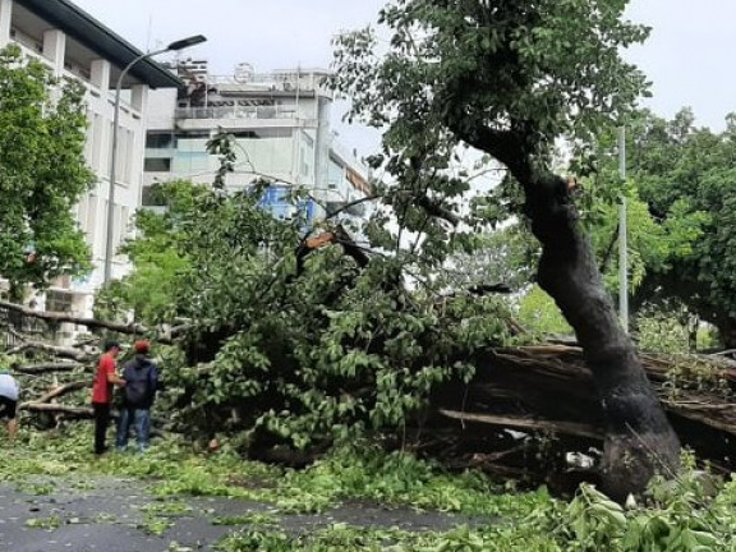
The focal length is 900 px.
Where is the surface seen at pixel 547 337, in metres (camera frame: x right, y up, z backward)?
(2.27, -0.78, -11.44)

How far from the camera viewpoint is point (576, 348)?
1089 cm

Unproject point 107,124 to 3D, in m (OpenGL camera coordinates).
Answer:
(-12.80, 7.45, -44.10)

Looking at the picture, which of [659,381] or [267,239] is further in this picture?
[267,239]

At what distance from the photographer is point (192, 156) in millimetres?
60583

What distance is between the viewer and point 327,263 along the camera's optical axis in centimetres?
1200

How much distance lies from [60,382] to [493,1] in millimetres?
10154

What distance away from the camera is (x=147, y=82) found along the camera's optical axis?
4794 cm

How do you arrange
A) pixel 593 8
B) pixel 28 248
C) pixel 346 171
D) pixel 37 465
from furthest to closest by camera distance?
pixel 346 171, pixel 28 248, pixel 37 465, pixel 593 8

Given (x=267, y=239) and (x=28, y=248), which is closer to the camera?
(x=267, y=239)

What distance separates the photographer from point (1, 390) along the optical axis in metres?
13.3

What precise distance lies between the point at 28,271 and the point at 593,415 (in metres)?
18.7

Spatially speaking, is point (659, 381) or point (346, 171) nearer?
point (659, 381)

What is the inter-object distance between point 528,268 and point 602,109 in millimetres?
2934

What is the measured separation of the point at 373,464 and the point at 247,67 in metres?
66.0

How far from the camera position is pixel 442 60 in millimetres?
9267

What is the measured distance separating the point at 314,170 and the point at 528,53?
5489 cm

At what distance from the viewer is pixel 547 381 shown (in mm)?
10934

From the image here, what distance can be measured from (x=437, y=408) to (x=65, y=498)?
4.55m

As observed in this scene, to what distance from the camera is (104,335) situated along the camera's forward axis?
627 inches

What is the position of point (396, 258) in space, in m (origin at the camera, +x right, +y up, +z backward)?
(0.36, 0.22, -11.26)

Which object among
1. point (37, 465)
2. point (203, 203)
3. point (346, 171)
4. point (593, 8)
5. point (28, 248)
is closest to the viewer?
point (593, 8)

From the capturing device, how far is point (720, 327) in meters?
37.2
